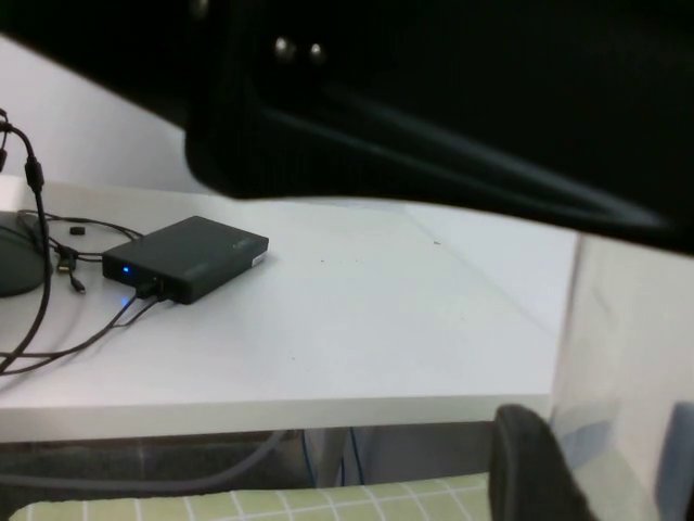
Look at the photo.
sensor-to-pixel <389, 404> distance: 0.554 m
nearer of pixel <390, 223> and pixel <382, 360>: pixel <382, 360>
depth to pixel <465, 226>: 0.897 m
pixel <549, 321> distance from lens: 0.740 m
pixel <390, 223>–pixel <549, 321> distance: 0.331 m
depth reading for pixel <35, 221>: 0.728 m
